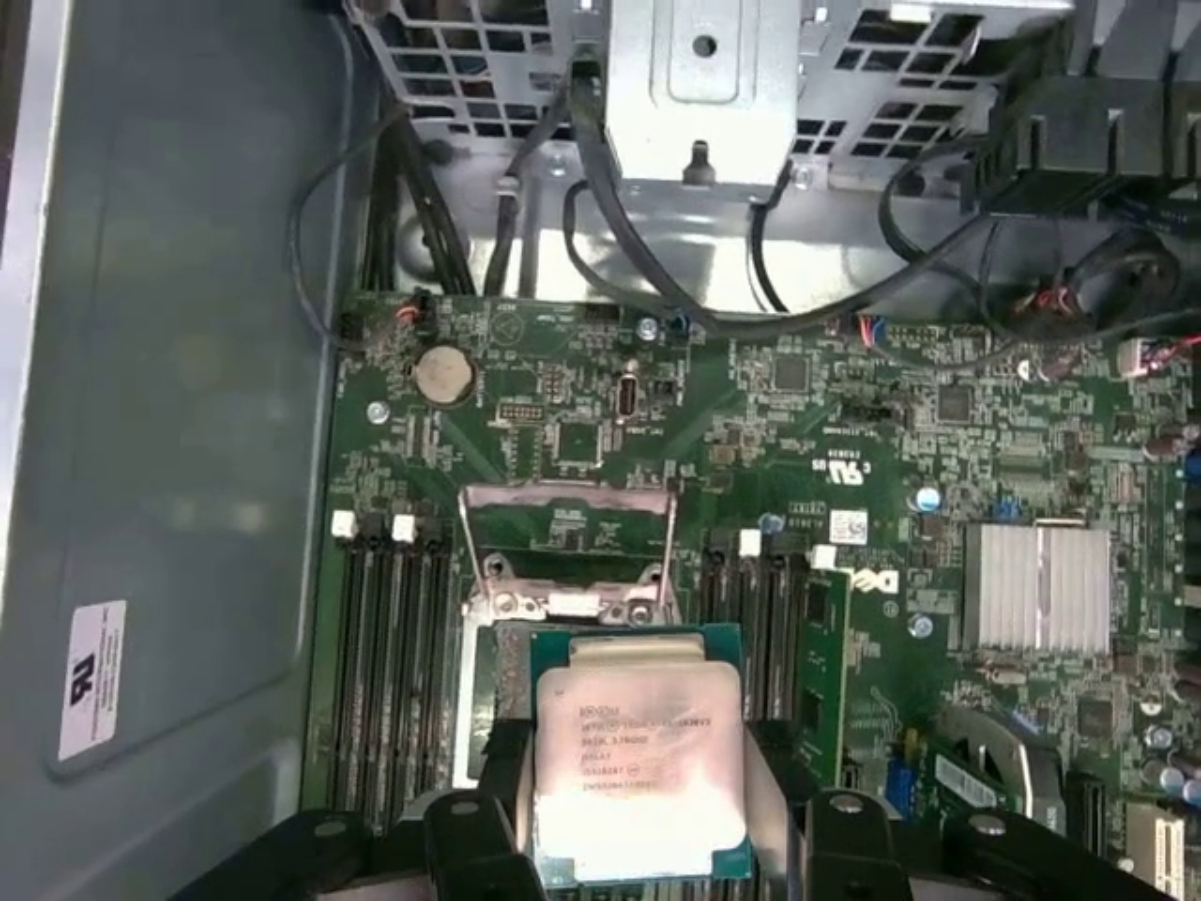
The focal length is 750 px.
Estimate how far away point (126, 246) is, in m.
0.145
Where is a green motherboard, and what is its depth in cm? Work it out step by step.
Position in the image: (832, 470)
Edge pixels: (319, 558), (1181, 595)
Apparent size = sqrt((1181 - 319)^2 + (595 - 558)^2) = 863 px
True size ≈ 30.0 cm
Distance from the camera = focal length * true size / apparent size = 750 * 30.0 / 863 = 26.1 cm
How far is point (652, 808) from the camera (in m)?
0.150
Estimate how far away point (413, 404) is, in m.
0.266
